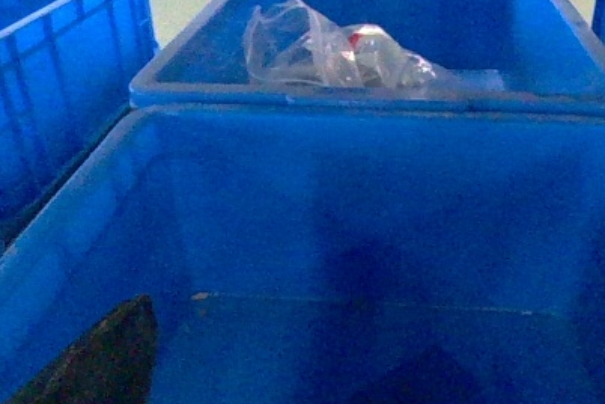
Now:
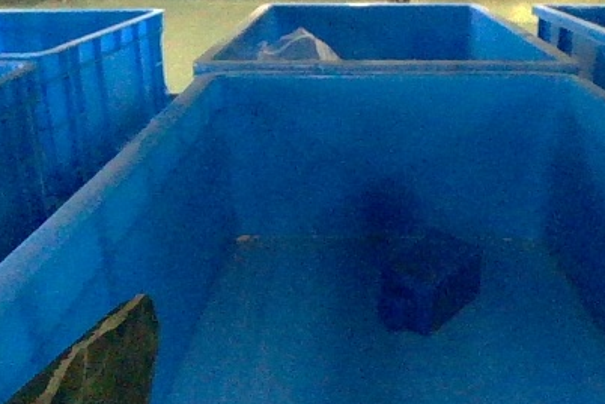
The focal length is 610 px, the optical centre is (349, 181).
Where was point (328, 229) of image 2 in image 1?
[304, 291]
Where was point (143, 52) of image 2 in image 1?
[120, 12]
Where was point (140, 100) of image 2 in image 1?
[119, 74]
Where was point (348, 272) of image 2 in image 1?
[320, 361]
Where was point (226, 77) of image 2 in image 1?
[161, 115]
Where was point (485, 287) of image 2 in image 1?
[488, 402]
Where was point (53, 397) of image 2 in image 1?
on the gripper
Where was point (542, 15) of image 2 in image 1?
out of view
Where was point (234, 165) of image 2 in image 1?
[184, 216]
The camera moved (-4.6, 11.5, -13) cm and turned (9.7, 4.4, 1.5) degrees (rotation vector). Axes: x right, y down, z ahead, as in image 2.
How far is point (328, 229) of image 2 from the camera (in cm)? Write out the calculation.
Match in image 1: (304, 291)
Lens distortion: small
Corrected for the turn = (304, 291) rotated by (-9.7, -4.4, -1.5) degrees = (258, 405)
Shift in y = 405 - 229 = 176 px
Pixels from centre = 405 - 181 = 224 px
Depth = (focal length × move down - pixels from centre × move ahead) / shift = (610 × 11.5 - 224 × (-13)) / 176 = (7015 - (-2912)) / 176 = 9927 / 176 = 56.4 cm
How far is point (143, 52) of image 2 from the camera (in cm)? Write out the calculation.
Match in image 1: (120, 12)
Lens distortion: small
Corrected for the turn = (120, 12) rotated by (-9.7, -4.4, -1.5) degrees = (70, 122)
Shift in x = 70 - 143 = -73 px
Pixels from centre = 70 - 349 = -279 px
Depth = (focal length × move right - pixels from centre × move ahead) / shift = (610 × (-4.6) - (-279) × (-13)) / (-73) = (-2806 - 3627) / (-73) = -6433 / (-73) = 88.1 cm
